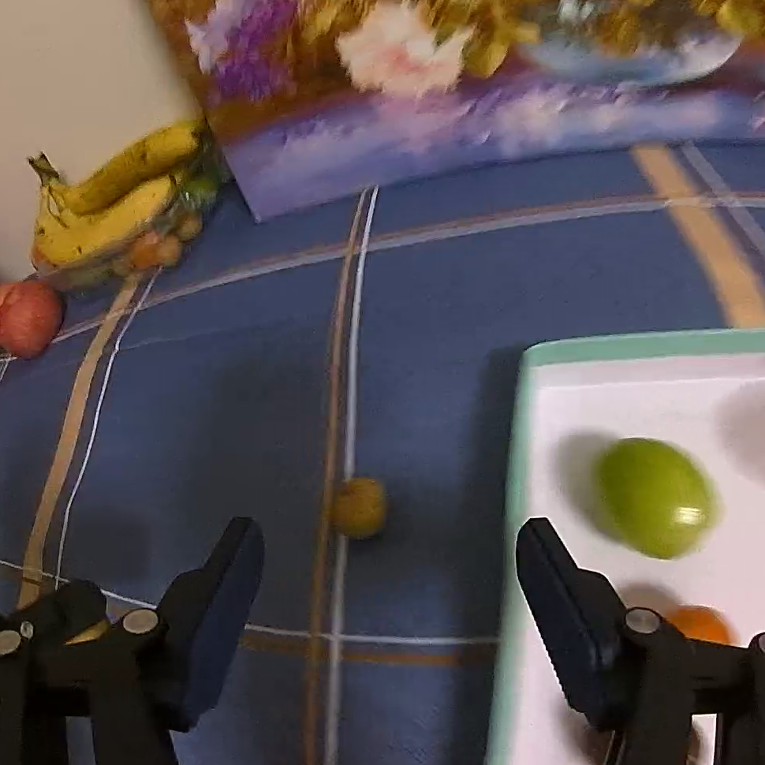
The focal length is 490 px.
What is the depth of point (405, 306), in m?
0.25
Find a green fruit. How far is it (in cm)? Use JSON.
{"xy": [657, 497], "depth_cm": 13.7}
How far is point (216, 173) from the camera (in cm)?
38.3
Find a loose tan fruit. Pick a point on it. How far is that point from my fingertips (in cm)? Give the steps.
Where the fingertips would meet: pixel (390, 535), depth: about 12.9 cm
Loose tan fruit: pixel (359, 507), depth: about 18.9 cm
Ahead = object depth - fingertip depth = 18.9 - 12.9 = 6.0 cm
Right of the fingertips: about -1.2 cm
Down from the fingertips: about 0.5 cm
Straight-line distance = sqrt(ahead^2 + right^2 + down^2) = sqrt(6.0^2 + (-1.2)^2 + 0.5^2) = 6.1 cm
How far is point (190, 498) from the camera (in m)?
0.24
